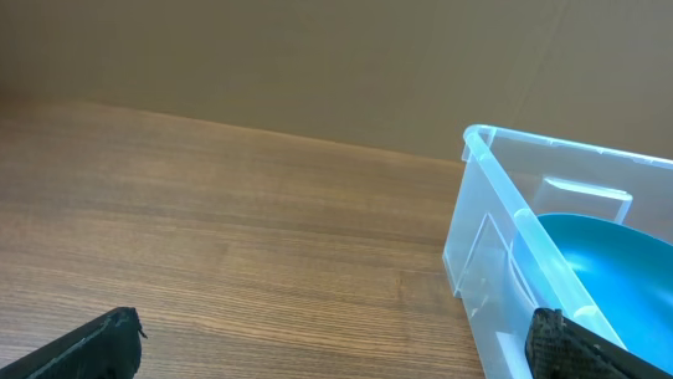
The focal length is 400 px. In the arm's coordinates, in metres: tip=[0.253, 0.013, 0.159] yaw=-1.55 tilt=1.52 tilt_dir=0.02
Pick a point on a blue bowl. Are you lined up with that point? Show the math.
Blue bowl: at (633, 285)
Going straight down, the gripper lands: below the image
Gap right in the image ≈ 0.300 m
Gap up in the image ≈ 0.210 m
Image right, in the arm's axes = (cos(yaw), sin(yaw)) = (cos(-1.55), sin(-1.55)) = (0.021, -1.000)
Image up, in the arm's axes = (-sin(yaw), cos(yaw)) = (1.000, 0.021)
Move = gap right × image right + gap up × image up = 0.300 × (0.021, -1.000) + 0.210 × (1.000, 0.021) = (0.216, -0.296) m
Target = tip + move = (0.253, 0.013) + (0.216, -0.296) = (0.469, -0.283) m
Distance to move = √(0.216² + (-0.296)²) = 0.366 m
Lined up (within 0.02 m)? 0.366 ≥ 0.02, so no
